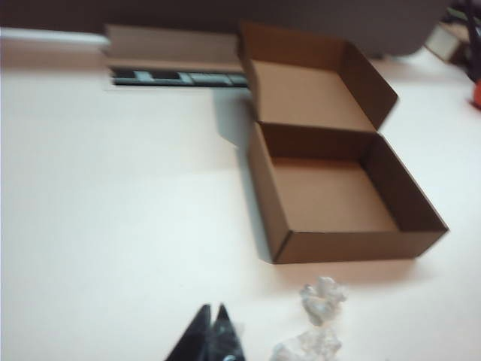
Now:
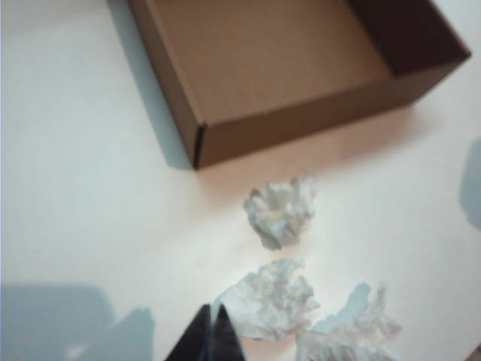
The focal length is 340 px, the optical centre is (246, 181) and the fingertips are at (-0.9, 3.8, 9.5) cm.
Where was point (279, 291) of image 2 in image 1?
[319, 343]
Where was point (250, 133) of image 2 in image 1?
[313, 245]
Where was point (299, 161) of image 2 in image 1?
[338, 274]
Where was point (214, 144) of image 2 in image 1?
[293, 245]
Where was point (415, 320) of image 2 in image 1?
out of view
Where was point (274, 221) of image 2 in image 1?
[320, 304]
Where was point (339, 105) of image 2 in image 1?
[365, 241]
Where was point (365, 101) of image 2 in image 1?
[381, 243]
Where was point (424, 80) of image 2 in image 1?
[420, 239]
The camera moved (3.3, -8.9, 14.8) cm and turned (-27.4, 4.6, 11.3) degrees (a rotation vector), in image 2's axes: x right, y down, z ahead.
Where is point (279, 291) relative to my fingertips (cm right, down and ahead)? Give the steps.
Same point in image 1: (319, 343)
Lens distortion: small
Corrected for the turn = (319, 343) rotated by (27.4, -4.6, -11.3) degrees = (297, 157)
Parallax in y = 157 - 291 = -134 px
Pixels from centre = 157 - 181 = -24 px
Depth = (focal length * move down - pixels from centre * move ahead) / parallax = (340 * (-8.9) - (-24) * 14.8) / (-134) = (-3026 - (-355.2)) / (-134) = -2670.8 / (-134) = 19.9 cm
Right of the camera = (x - centre x) * depth / focal length = (279 - 246) * 19.9 / 340 = 1.9 cm
Down from the camera = (y - centre y) * depth / focal length = (291 - 181) * 19.9 / 340 = 6.4 cm
From the fingertips = (right, down, depth) - fingertips = (1.9, 6.4, 19.9) - (-0.9, 3.8, 9.5) = (2.8, 2.6, 10.4) cm
Between the fingers? no
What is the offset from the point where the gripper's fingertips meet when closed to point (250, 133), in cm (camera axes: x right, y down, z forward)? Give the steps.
Same point in image 1: (313, 245)
Lens distortion: small
Corrected for the turn = (313, 245) rotated by (27.4, -4.6, -11.3) degrees = (281, 68)
Parallax in y = 68 - 133 = -65 px
Pixels from centre = 68 - 181 = -113 px
Depth = (focal length * move down - pixels from centre * move ahead) / parallax = (340 * (-8.9) - (-113) * 14.8) / (-65) = (-3026 - (-1672.4)) / (-65) = -1353.6 / (-65) = 20.8 cm
Right of the camera = (x - centre x) * depth / focal length = (250 - 246) * 20.8 / 340 = 0.2 cm
Down from the camera = (y - centre y) * depth / focal length = (133 - 181) * 20.8 / 340 = -2.9 cm
From the fingertips = (right, down, depth) - fingertips = (0.2, -2.9, 20.8) - (-0.9, 3.8, 9.5) = (1.1, -6.7, 11.3) cm
Between the fingers? no
